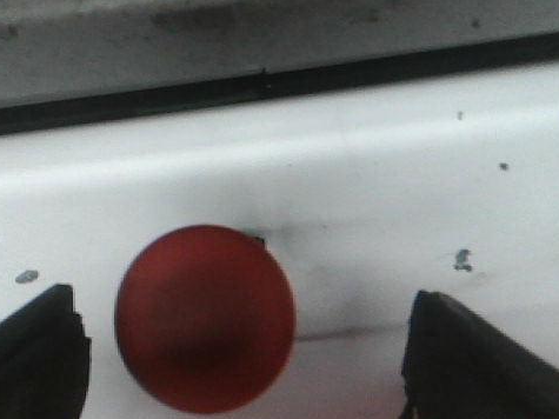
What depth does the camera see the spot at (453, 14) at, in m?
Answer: 0.133
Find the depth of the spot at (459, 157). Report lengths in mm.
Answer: 204
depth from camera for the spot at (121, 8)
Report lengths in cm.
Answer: 10.8
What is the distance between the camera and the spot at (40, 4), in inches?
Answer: 4.2
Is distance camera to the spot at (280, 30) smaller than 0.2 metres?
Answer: Yes.
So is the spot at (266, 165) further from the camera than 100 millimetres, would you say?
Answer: Yes.
